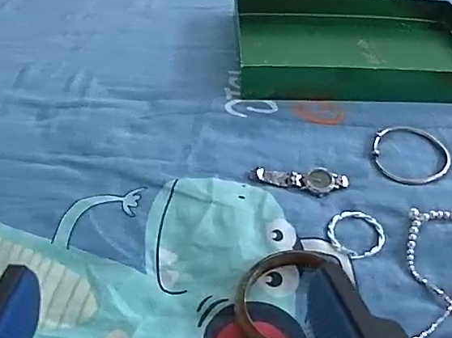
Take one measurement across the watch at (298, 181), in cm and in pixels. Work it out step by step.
Actual span ≈ 7.0 cm
Opposite edges: (257, 181), (348, 181)
Span in the image = 348 − 257 = 91 px
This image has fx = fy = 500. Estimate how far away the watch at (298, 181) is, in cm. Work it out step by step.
Distance from the camera = focal length × actual span / span in the image = 500 × 7.0 / 91 = 38.5 cm
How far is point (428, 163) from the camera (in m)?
0.37
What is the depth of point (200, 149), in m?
0.40
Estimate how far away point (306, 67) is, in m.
0.43
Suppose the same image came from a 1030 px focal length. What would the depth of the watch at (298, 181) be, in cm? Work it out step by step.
Distance from the camera = focal length × actual span / span in the image = 1030 × 7.0 / 91 = 79.2 cm
